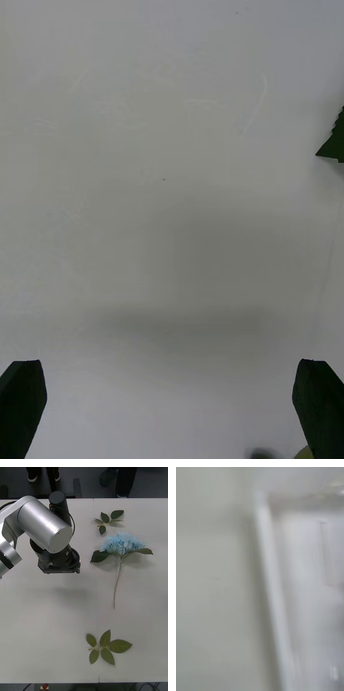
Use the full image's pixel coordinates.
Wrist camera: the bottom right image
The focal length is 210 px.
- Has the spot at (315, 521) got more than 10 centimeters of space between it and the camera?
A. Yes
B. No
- A
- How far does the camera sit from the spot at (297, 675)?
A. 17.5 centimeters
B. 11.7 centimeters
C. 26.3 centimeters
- C
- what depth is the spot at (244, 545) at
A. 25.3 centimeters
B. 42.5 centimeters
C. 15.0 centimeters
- A
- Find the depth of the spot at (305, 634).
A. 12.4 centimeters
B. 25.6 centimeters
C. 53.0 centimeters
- B
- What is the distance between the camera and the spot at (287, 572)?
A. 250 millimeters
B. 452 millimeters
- A
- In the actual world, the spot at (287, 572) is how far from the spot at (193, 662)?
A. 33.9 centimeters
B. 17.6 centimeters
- B
